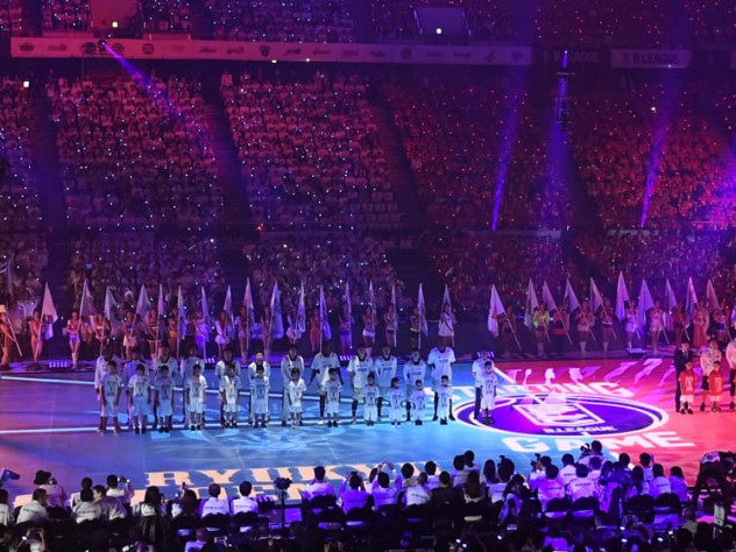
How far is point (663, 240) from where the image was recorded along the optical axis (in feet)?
132

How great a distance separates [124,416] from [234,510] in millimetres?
8660

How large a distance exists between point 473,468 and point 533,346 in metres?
17.8

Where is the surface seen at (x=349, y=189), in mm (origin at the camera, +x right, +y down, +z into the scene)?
(-507, -2553, 41297)

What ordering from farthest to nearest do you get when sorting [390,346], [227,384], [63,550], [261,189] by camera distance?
[261,189] → [390,346] → [227,384] → [63,550]

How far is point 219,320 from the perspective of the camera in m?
32.3

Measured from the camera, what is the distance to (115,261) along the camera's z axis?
37.2 m

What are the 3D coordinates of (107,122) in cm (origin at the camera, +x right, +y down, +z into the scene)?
(-772, -459, 4243)

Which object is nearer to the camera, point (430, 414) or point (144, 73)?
point (430, 414)

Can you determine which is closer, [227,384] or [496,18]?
[227,384]

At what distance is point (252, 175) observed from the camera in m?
41.5

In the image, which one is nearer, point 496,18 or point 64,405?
point 64,405

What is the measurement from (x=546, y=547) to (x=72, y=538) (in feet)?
16.8

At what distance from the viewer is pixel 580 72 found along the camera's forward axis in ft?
152

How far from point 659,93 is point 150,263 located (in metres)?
19.2

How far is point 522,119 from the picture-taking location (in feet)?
148

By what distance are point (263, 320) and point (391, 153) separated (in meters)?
10.7

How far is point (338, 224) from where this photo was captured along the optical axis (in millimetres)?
39836

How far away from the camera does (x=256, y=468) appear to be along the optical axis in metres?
24.0

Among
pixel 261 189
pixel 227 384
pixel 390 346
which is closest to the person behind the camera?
pixel 227 384

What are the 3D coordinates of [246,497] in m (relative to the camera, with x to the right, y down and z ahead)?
(-1.54, 2.84, 18.41)

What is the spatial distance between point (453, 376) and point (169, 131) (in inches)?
570

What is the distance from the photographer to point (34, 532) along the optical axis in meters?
15.9
